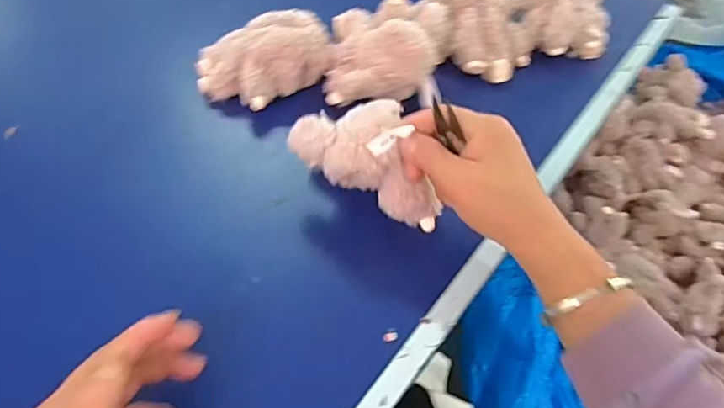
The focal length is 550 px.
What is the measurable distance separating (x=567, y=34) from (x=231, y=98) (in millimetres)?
352

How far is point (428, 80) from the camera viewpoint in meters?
0.536

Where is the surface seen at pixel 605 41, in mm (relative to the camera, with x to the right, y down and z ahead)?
(263, -176, 593)

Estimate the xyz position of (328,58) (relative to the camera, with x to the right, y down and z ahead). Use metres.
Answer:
(-0.033, -0.145, 0.549)

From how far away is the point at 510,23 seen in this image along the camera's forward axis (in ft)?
1.907

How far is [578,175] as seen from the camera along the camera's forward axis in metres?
1.084

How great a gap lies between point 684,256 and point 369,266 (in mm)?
721

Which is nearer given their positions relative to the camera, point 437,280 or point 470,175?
point 470,175

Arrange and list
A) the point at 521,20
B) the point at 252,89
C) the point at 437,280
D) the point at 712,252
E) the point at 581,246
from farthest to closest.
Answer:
the point at 712,252, the point at 521,20, the point at 252,89, the point at 437,280, the point at 581,246

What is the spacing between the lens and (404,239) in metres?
0.468

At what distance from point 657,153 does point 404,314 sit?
801mm

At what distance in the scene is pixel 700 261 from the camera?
0.914 metres

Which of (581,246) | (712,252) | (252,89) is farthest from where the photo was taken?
(712,252)

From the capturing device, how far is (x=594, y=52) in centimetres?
59.2

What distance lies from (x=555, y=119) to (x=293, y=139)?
11.29 inches

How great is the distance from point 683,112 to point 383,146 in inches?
33.09

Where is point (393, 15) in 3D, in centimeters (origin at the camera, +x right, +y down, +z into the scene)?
(3.1, -18.2, 53.0)

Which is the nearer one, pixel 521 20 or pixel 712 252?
pixel 521 20

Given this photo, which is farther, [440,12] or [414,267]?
[440,12]

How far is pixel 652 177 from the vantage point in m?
1.040

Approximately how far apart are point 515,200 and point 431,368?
9.83 inches

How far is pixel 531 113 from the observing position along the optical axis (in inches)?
22.78

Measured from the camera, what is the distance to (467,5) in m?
0.574
